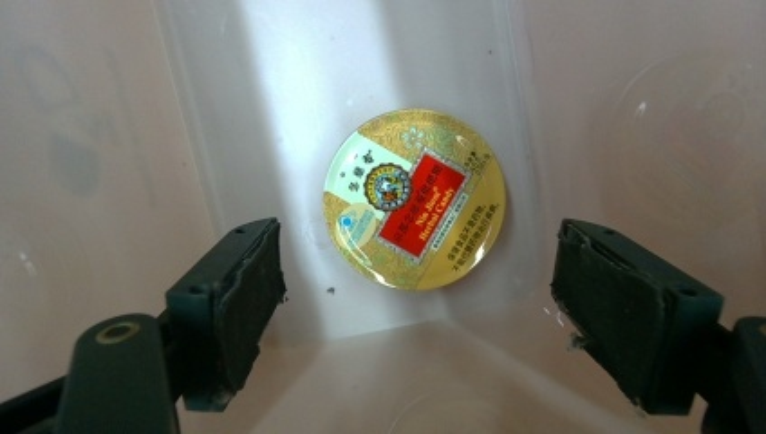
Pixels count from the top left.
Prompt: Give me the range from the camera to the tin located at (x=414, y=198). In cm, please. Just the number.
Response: 14.9

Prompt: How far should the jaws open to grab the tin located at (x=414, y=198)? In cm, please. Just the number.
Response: 6.8

